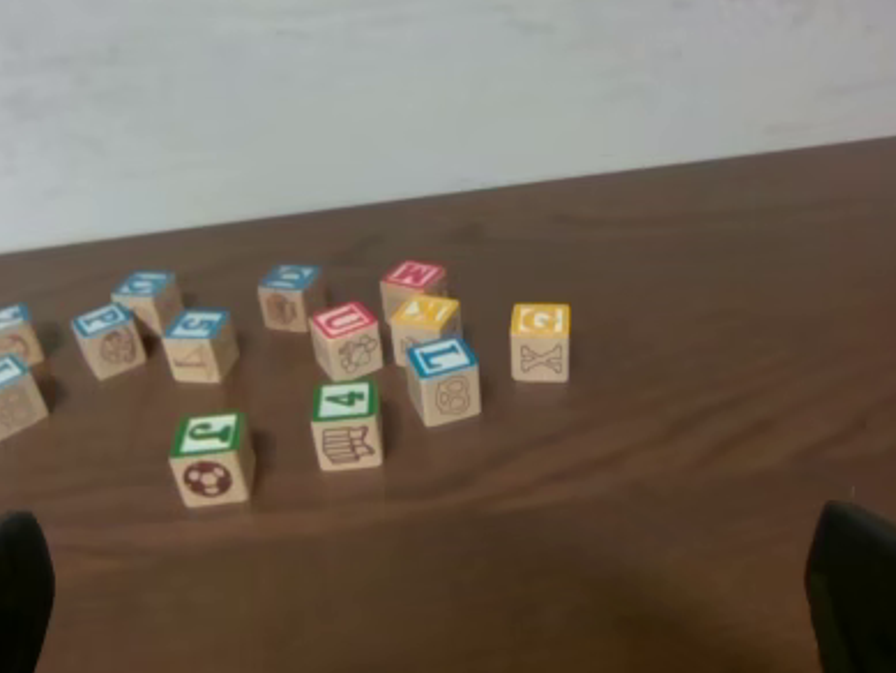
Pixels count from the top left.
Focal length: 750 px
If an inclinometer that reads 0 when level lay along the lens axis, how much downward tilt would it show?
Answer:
34 degrees
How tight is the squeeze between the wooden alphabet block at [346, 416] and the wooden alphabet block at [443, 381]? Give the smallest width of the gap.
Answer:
2 centimeters
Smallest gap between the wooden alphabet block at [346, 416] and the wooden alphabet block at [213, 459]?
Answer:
3 centimeters
